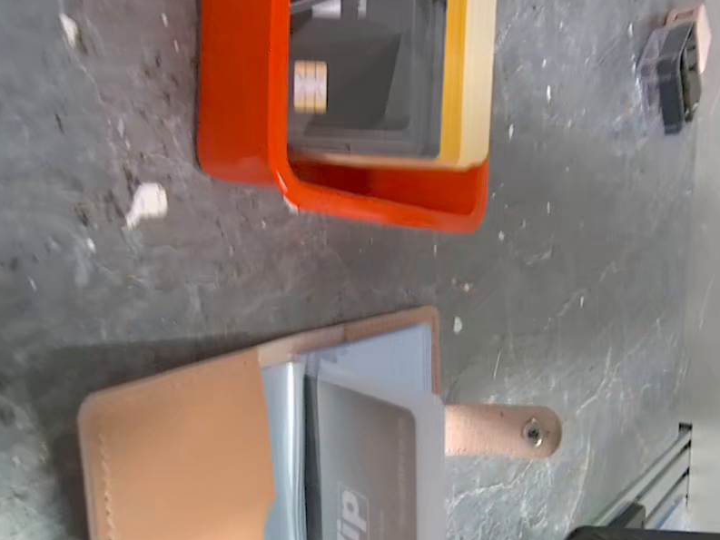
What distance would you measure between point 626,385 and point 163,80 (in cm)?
44.1

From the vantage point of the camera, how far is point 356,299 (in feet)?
0.71

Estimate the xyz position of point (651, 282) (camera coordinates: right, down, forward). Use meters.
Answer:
(0.242, 0.013, 0.528)

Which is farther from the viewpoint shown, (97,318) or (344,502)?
(344,502)

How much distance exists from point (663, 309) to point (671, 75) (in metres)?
0.20

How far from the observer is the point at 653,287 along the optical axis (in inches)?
21.04

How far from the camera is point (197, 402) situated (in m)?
0.15

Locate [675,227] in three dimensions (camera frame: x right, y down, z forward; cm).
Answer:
(28.5, -3.2, 58.1)

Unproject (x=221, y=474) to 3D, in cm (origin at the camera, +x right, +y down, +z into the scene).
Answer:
(-3.7, 5.1, 15.5)

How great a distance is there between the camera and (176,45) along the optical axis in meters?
0.16

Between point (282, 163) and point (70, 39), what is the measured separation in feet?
0.18

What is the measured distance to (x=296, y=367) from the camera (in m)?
0.18

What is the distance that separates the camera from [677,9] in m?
0.55

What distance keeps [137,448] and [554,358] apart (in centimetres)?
28.5

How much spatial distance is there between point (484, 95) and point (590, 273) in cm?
24.4

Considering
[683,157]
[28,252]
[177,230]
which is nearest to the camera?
[28,252]

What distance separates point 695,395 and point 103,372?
70.1 centimetres

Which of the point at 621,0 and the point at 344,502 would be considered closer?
the point at 344,502

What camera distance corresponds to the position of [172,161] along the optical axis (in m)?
0.16

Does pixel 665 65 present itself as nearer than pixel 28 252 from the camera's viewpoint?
No

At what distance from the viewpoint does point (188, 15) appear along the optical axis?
16.2 cm

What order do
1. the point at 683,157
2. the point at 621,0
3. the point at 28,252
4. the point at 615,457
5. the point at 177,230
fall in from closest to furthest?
the point at 28,252 → the point at 177,230 → the point at 621,0 → the point at 615,457 → the point at 683,157

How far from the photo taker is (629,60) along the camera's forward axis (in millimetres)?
456
